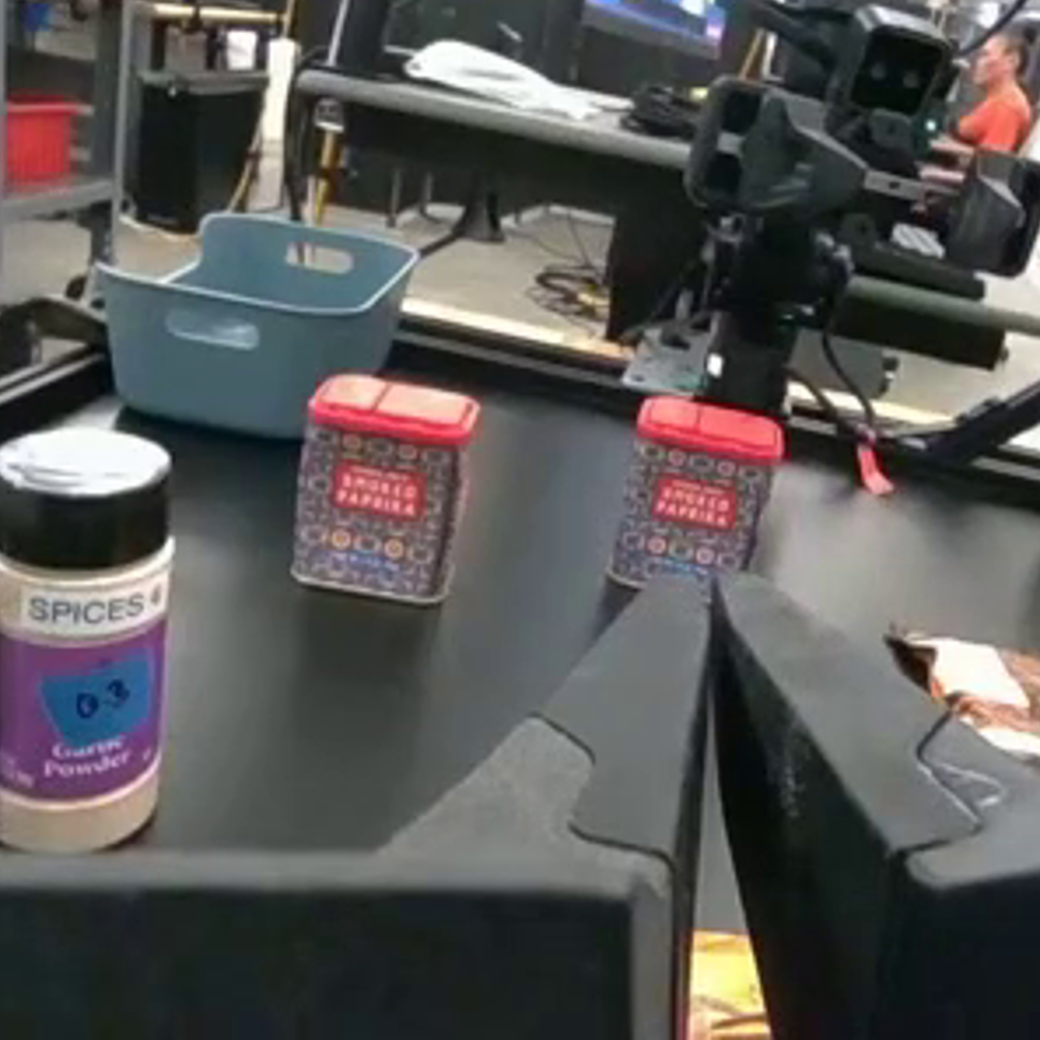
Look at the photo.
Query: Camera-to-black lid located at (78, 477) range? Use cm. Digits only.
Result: 27.9
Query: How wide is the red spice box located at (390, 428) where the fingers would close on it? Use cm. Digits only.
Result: 6.5
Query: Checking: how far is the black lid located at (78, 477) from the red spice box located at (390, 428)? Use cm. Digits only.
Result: 17.6
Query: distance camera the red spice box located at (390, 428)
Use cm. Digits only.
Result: 44.9
